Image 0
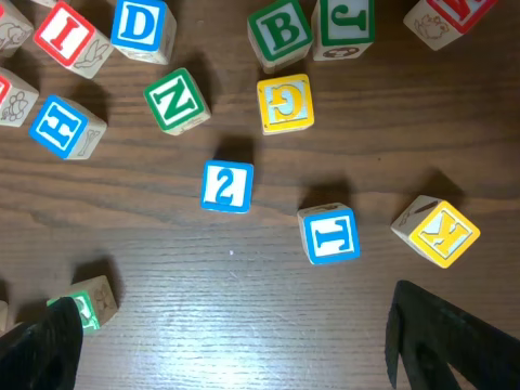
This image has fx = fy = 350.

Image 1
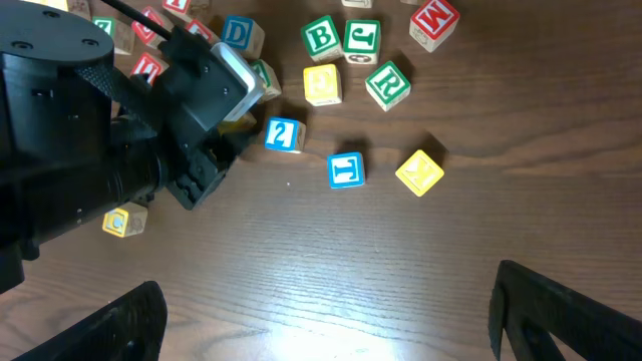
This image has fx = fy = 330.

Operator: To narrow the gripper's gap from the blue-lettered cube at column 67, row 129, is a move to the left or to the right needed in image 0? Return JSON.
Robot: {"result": "left"}
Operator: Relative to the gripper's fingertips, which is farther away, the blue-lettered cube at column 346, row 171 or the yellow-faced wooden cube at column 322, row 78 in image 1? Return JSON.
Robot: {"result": "yellow-faced wooden cube"}
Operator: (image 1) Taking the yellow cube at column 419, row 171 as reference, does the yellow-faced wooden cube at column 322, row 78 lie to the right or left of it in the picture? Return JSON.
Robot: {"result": "left"}
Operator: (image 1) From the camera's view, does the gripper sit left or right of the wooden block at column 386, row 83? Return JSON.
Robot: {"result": "left"}
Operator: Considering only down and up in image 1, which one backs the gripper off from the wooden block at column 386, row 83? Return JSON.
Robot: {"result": "down"}
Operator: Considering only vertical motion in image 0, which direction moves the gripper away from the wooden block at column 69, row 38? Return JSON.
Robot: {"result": "down"}
